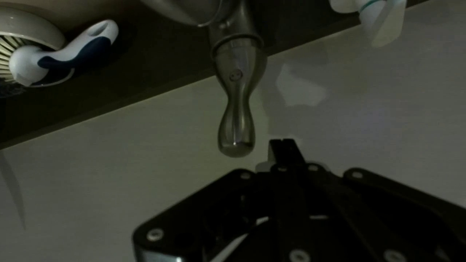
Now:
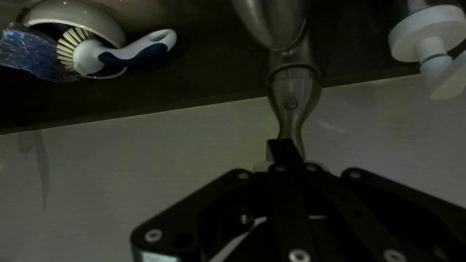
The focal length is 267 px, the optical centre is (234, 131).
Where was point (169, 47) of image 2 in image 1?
[111, 39]
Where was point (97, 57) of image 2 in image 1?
[36, 64]
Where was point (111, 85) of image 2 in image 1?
[64, 90]
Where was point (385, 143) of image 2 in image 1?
[343, 97]
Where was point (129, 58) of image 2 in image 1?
[72, 58]
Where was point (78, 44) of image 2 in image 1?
[11, 54]
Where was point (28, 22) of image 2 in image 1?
out of view
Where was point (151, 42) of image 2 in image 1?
[91, 37]
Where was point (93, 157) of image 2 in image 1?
[63, 167]
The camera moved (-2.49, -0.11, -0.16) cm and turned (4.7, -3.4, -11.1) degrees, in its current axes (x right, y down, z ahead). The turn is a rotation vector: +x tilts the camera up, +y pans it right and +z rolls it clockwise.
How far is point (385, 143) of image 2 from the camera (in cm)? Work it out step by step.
In image 1: (343, 97)
Lens distortion: small
Corrected for the turn = (343, 97) rotated by (-4.7, 3.4, 11.1) degrees = (364, 142)
Shift in x = 364 - 385 = -21 px
Pixels from centre = 364 - 234 = 130 px
Depth = (focal length · move right - pixels from centre · move ahead) / shift = (267 · (-2.49) - 130 · (-0.16)) / (-21) = (-664.83 - (-20.8)) / (-21) = -644.03 / (-21) = 30.7 cm
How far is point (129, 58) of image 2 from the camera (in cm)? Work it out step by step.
In image 1: (72, 58)
Lens distortion: small
Corrected for the turn = (72, 58) rotated by (-4.7, 3.4, 11.1) degrees = (110, 56)
Shift in x = 110 - 129 = -19 px
Pixels from centre = 110 - 234 = -124 px
Depth = (focal length · move right - pixels from centre · move ahead) / shift = (267 · (-2.49) - (-124) · (-0.16)) / (-19) = (-664.83 - 19.84) / (-19) = -684.67 / (-19) = 36.0 cm
